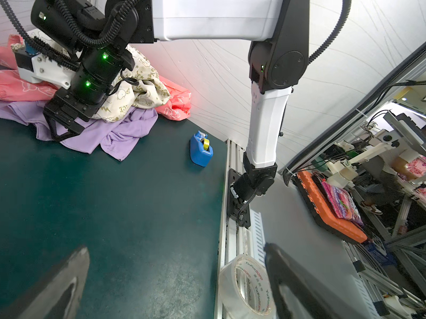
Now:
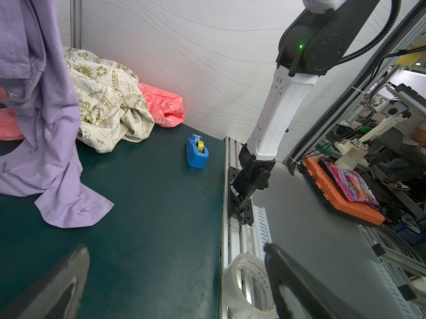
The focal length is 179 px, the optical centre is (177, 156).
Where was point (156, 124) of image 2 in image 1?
[163, 114]
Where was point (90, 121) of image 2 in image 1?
hidden
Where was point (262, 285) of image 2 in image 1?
[257, 287]
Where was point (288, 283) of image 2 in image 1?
on the gripper
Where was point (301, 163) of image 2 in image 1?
[296, 175]
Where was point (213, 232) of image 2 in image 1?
[212, 230]
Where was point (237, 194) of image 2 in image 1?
[236, 196]
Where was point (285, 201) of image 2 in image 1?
[279, 209]
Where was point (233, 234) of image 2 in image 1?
[230, 235]
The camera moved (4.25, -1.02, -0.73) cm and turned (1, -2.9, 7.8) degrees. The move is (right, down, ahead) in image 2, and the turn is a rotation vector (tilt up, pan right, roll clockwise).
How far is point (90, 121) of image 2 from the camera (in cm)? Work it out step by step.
Match in image 1: hidden, so can't triangulate
Depth ≈ 46.3 cm
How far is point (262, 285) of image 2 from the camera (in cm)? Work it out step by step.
Match in image 1: (257, 287)
Lens distortion: small, but non-square pixels can throw off triangulation
Depth ≈ 35.2 cm
